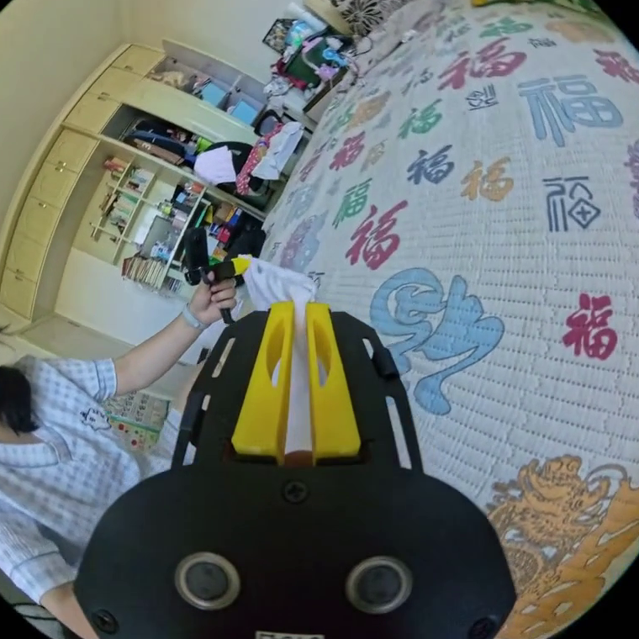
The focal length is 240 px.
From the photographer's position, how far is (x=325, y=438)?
62mm

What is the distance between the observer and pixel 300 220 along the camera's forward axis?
0.59 meters

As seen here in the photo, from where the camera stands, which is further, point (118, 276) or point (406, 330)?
point (118, 276)

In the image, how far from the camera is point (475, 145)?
21.1 centimetres

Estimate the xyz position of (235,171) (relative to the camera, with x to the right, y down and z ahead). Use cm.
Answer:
(-60.5, -108.7, 146.0)

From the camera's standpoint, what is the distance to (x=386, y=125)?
1.317 feet

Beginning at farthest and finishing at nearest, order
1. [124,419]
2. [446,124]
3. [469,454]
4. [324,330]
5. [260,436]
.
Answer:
1. [124,419]
2. [446,124]
3. [469,454]
4. [324,330]
5. [260,436]

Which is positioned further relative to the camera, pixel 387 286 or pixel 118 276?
pixel 118 276

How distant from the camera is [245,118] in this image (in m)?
1.89

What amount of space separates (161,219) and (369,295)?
2.65 metres

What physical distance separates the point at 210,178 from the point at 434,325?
1.81 m

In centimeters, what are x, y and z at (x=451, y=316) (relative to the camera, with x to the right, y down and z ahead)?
(12.0, -0.2, 19.8)

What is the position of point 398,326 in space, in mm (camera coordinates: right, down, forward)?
(83, 8, 243)

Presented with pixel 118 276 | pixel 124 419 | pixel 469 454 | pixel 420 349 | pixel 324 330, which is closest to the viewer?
pixel 324 330

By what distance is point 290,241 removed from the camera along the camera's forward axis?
0.59 metres

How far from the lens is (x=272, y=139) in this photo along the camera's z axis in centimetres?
122.9

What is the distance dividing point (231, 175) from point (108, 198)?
5.437 ft

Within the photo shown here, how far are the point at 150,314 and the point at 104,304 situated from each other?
593 mm

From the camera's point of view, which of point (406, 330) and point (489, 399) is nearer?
point (489, 399)

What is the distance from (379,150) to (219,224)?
7.585ft

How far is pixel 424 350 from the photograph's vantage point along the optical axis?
8.28 inches

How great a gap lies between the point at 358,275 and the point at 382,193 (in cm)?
14.3

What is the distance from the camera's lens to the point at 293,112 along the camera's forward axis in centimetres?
139.6
